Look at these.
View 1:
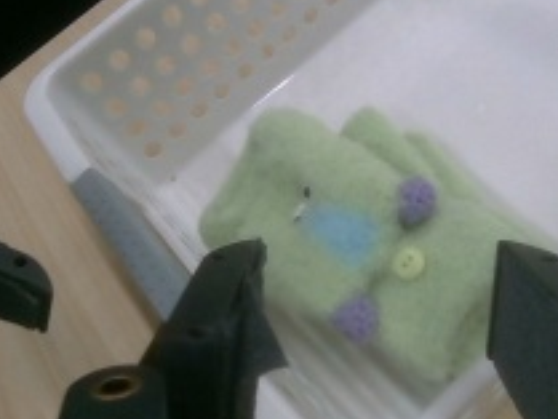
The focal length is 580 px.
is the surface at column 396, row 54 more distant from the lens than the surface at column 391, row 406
Yes.

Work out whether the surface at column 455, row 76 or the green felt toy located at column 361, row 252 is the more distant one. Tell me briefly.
The more distant is the surface at column 455, row 76.

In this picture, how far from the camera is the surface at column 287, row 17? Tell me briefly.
Close to 301 mm.

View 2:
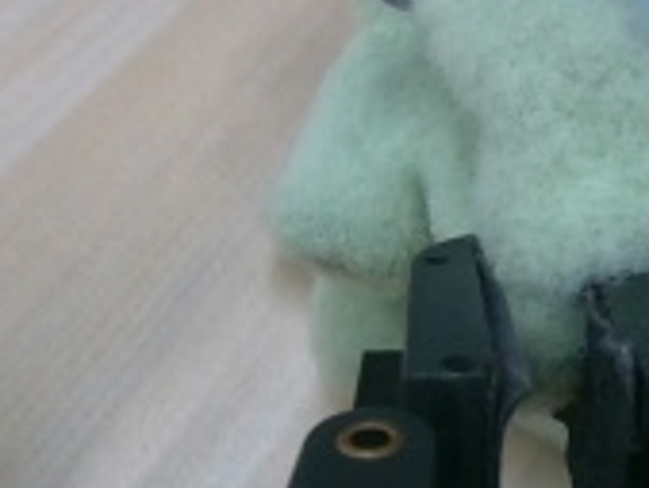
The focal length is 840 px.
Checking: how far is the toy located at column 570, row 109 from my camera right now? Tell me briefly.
That's 80 mm.

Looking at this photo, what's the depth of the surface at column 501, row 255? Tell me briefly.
Looks like 82 mm.

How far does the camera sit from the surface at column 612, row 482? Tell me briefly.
Roughly 72 mm from the viewpoint.

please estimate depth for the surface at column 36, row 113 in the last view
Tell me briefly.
192 mm.

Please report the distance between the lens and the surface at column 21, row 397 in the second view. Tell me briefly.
Roughly 158 mm.

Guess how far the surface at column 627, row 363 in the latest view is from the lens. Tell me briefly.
I'd estimate 68 mm.

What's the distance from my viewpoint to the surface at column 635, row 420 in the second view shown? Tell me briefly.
Close to 67 mm.

